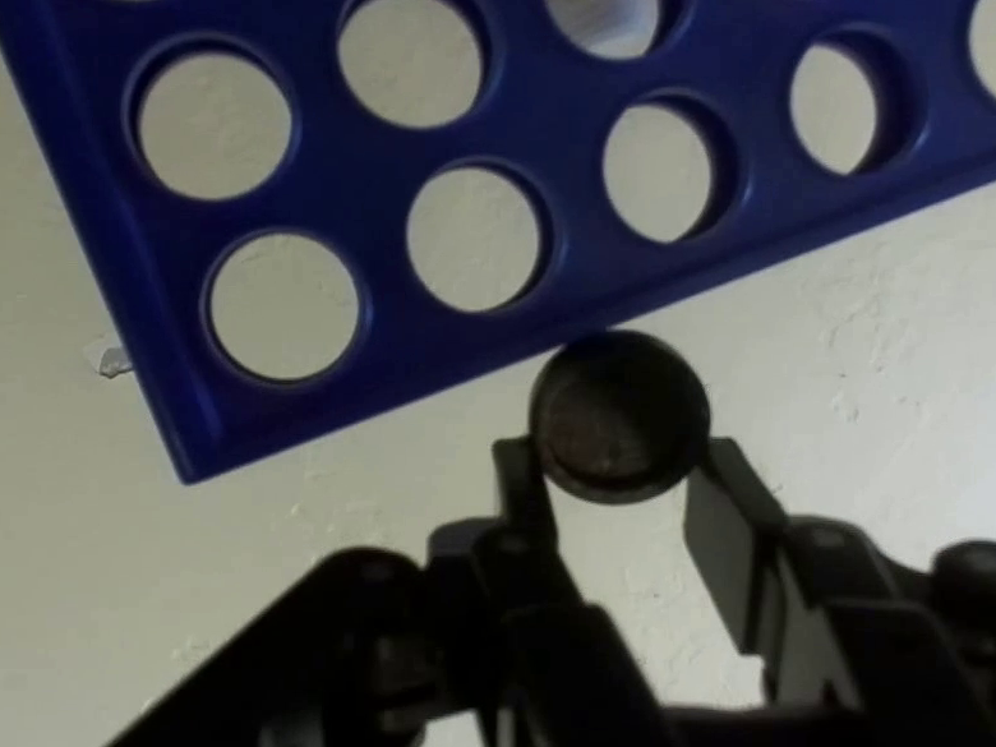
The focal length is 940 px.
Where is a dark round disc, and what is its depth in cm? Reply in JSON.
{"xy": [618, 396], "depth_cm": 16.7}
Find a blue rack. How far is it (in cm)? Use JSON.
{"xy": [267, 4], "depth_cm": 14.9}
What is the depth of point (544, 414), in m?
0.17
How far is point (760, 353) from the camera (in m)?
0.35
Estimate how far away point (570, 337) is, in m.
0.16
